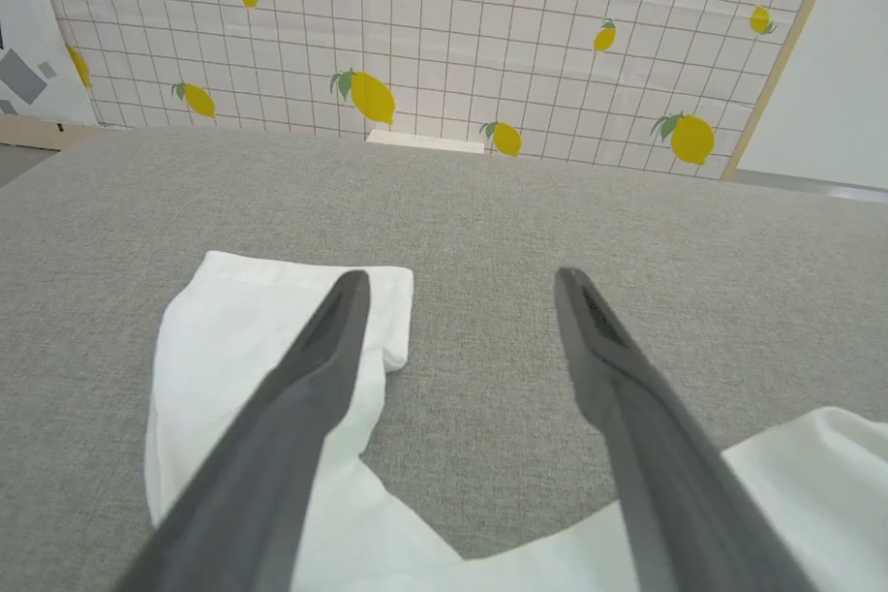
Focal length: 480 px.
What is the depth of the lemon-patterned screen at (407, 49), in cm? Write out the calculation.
Physical size ≈ 123.9 cm
Edge pixels: (77, 49), (788, 49)
Apparent size = 788 - 77 = 711 px
Depth = focal length * physical size / apparent size = 480 * 123.9 / 711 = 83.6 cm
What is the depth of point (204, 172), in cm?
33.5
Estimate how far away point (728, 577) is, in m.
0.053
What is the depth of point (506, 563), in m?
0.151
